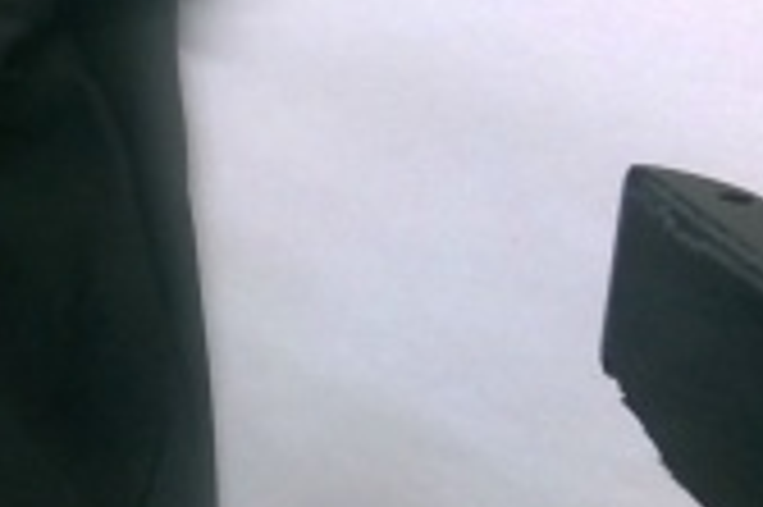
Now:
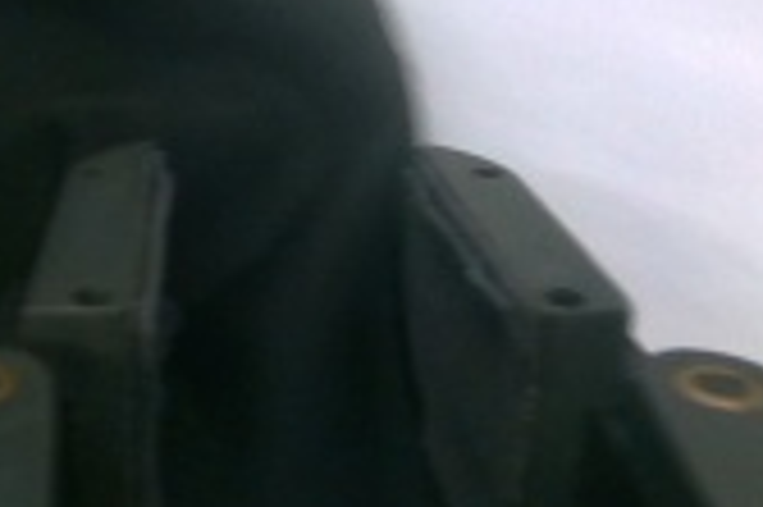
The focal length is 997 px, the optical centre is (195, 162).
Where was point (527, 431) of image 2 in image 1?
on the gripper
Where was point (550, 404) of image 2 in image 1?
on the gripper
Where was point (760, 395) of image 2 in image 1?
on the gripper
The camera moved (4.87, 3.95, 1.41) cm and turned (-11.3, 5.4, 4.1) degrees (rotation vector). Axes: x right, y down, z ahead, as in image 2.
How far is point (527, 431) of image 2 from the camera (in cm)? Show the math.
In image 1: it moves with the camera, so can't triangulate
Depth ≈ 7.6 cm
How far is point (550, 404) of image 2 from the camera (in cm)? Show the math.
In image 1: it moves with the camera, so can't triangulate
Depth ≈ 7.6 cm
